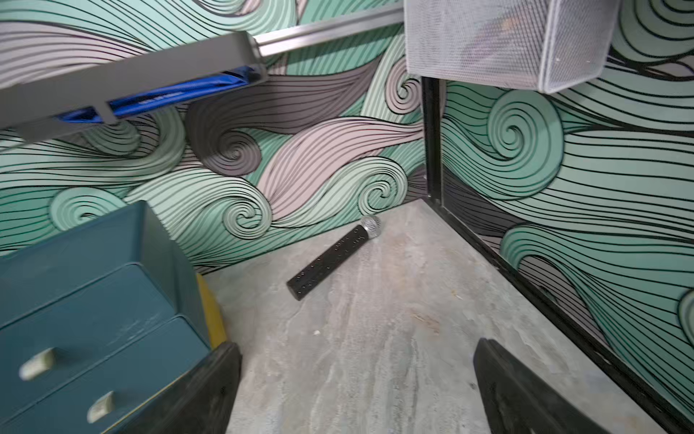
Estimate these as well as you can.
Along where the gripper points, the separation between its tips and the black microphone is 0.328 metres.
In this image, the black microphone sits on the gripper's left.
